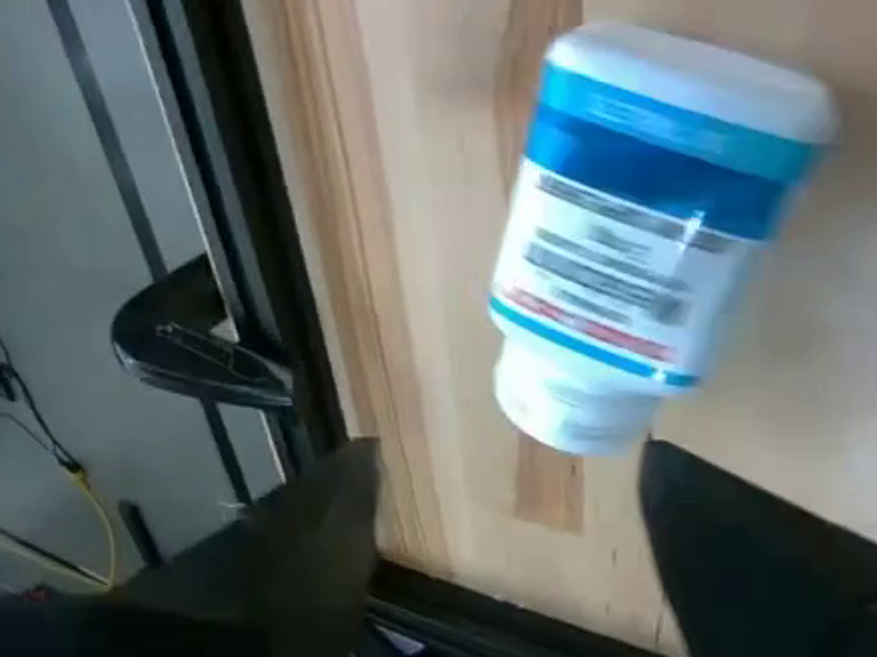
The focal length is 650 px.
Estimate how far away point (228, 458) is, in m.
1.77
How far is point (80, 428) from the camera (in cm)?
216.3
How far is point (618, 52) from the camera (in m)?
0.11
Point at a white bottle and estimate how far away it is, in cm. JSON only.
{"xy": [680, 134], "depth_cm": 11.0}
